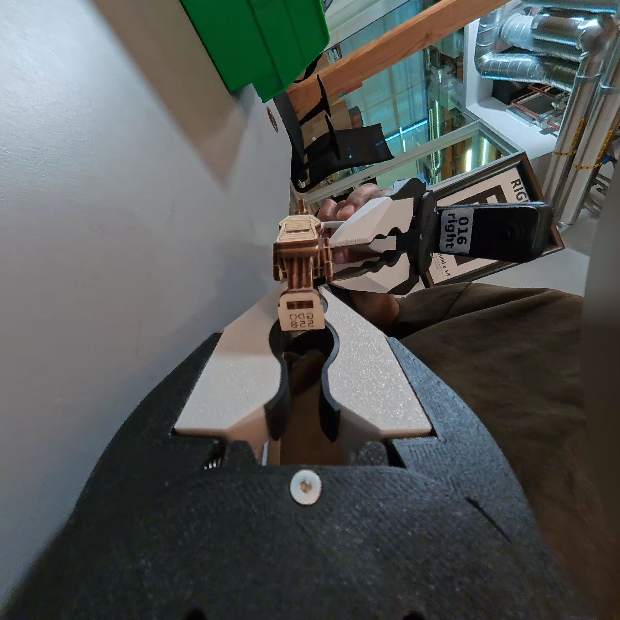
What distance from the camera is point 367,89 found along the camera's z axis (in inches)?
189.22

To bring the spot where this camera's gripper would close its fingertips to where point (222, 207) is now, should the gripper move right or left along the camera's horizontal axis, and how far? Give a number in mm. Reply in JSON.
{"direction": "left", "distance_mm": 62}

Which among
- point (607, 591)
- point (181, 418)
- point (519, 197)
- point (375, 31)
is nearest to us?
point (181, 418)

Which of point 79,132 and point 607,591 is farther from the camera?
point 607,591

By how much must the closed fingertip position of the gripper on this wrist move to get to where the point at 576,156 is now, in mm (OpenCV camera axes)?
(2103, -1196, 1897)

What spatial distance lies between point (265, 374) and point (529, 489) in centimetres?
24.1

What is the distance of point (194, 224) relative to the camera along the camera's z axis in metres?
0.148

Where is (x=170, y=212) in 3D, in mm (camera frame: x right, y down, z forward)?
(-71, -50, 132)

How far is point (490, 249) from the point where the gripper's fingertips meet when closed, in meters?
0.171

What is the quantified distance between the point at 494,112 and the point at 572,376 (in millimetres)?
4292

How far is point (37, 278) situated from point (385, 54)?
2865 millimetres

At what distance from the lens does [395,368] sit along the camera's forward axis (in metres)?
0.082

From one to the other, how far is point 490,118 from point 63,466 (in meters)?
4.418

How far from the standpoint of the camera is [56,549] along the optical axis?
0.064 metres

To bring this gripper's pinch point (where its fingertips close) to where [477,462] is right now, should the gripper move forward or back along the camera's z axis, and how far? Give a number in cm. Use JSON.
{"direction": "back", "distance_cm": 9.5}

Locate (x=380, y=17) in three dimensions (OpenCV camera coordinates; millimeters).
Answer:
(1030, -4249, 3780)

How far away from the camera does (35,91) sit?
0.289 ft

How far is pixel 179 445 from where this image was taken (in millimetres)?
61

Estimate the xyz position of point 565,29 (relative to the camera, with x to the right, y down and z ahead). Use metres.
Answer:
(1.815, -1.987, 1.845)

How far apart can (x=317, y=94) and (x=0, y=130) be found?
272.8cm

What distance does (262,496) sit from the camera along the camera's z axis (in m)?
0.049

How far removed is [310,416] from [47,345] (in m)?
0.218

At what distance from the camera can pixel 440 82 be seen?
4281 millimetres

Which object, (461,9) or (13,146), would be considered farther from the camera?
(461,9)

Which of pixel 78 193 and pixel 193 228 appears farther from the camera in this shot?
pixel 193 228

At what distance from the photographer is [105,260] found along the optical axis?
0.094 m

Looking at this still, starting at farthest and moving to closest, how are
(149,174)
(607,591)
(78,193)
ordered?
(607,591) > (149,174) > (78,193)
